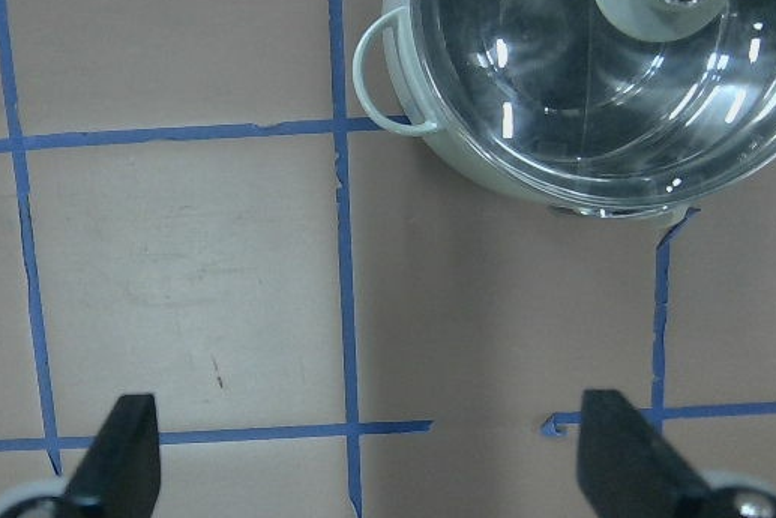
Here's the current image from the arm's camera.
* **the pot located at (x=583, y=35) gripper-relative location (metres; count right and up and forward as positive):** 0.16, 0.11, 0.33
